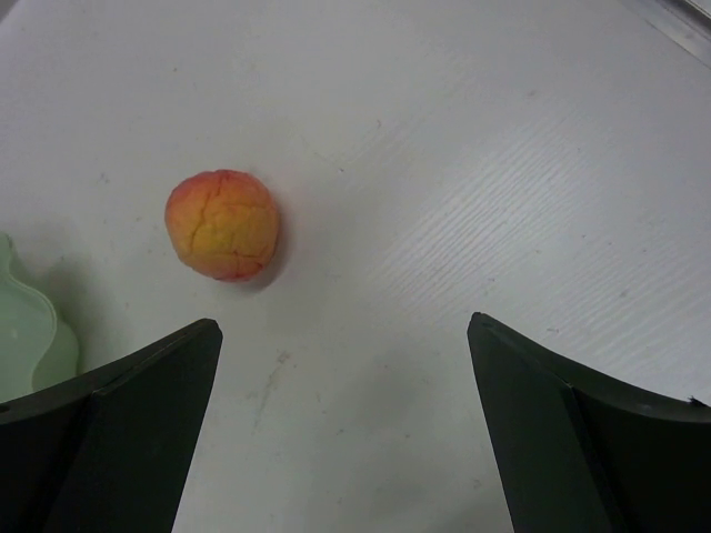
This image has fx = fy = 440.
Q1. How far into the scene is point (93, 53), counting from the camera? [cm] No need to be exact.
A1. About 38 cm from the camera.

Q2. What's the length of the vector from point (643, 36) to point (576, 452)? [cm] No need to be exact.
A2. It comes to 25 cm.

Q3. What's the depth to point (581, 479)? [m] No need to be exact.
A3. I'd estimate 0.07 m.

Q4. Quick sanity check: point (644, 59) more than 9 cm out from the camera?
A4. yes

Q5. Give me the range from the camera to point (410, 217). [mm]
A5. That's 263 mm.

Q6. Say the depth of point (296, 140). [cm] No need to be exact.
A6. Close to 30 cm.

